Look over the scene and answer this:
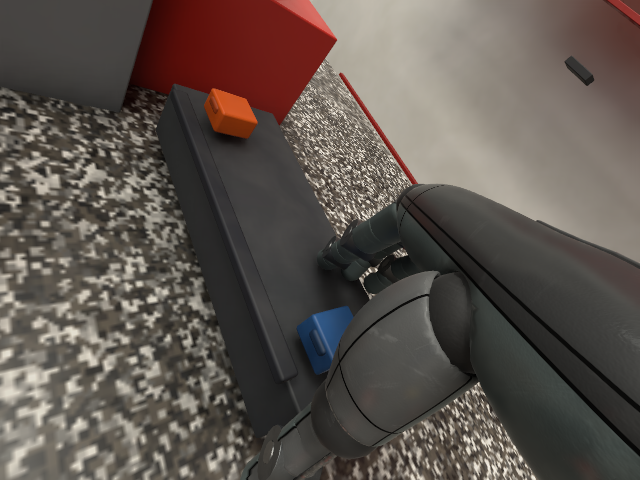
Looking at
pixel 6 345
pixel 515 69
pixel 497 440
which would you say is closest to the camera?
pixel 6 345

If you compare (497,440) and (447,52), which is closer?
(497,440)

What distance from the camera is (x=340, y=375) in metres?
0.100

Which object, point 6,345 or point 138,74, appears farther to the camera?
point 138,74

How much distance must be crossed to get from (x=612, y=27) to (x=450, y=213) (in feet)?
5.403

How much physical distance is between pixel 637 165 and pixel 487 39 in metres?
0.791

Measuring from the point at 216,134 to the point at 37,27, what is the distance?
5.00 inches

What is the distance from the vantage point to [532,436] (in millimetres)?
58

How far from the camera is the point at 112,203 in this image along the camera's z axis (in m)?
0.238

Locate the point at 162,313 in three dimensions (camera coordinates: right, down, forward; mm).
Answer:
(-103, 48, 215)

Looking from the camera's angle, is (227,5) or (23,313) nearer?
(23,313)

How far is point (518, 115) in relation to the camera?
1388 mm

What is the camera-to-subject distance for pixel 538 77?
1335 mm

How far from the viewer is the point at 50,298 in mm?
183

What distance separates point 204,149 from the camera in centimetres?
22.7

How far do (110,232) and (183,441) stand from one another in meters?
0.141

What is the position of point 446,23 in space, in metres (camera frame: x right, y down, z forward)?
(0.607, -1.040, 1.587)

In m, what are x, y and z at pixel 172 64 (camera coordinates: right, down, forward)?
(-0.143, -0.170, 0.321)

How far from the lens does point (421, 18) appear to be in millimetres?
1675

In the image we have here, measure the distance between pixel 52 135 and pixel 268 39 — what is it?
21.7 centimetres

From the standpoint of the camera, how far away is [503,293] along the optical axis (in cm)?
7.1

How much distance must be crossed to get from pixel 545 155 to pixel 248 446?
1.543 meters

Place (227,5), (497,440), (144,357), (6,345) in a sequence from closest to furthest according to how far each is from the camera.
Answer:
(6,345) → (144,357) → (227,5) → (497,440)
